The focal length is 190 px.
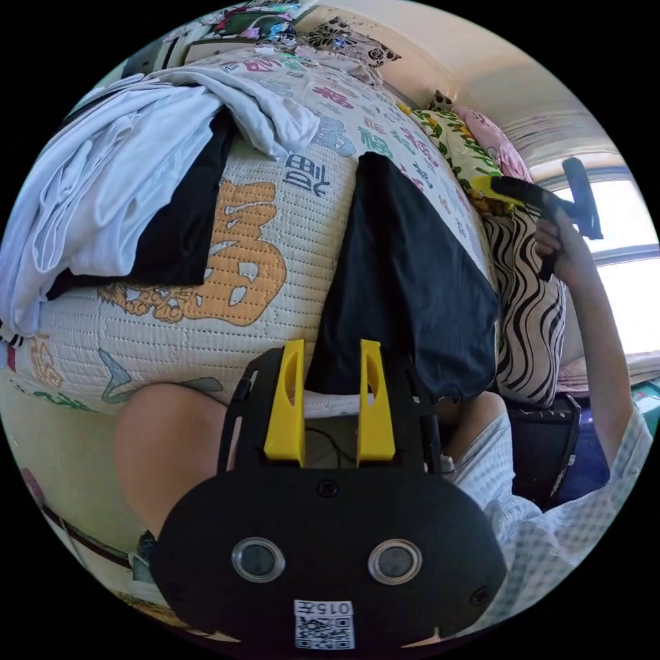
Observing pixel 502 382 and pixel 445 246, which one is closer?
pixel 445 246

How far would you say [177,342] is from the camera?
4.98 inches

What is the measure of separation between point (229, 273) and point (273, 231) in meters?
0.067

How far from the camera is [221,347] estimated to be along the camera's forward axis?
5.83 inches

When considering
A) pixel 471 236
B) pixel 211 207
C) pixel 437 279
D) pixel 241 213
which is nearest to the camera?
pixel 211 207

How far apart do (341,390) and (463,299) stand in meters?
0.371

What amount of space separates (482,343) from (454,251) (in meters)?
0.247

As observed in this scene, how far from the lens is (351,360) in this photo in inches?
8.07

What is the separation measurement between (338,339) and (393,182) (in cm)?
28.9

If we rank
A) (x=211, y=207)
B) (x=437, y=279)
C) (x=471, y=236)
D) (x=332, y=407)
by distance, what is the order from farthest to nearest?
(x=471, y=236), (x=437, y=279), (x=332, y=407), (x=211, y=207)

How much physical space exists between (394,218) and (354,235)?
90 millimetres

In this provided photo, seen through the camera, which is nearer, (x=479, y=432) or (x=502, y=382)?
(x=479, y=432)

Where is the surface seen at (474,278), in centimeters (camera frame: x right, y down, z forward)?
(38.2, -15.8, 42.5)

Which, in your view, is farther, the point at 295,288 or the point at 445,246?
the point at 445,246

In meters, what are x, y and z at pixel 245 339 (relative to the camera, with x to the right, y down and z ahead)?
(-0.078, 0.003, 0.159)

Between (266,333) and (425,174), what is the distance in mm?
658

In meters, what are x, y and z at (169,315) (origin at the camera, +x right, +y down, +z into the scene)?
(-0.135, -0.017, 0.122)

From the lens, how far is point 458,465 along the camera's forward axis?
343 millimetres

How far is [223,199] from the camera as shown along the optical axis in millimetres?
156

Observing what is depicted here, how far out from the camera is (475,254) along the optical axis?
559 millimetres

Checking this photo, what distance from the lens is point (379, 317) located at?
0.236 metres

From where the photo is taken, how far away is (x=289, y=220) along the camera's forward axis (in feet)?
0.625

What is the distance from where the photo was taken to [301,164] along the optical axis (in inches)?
8.00
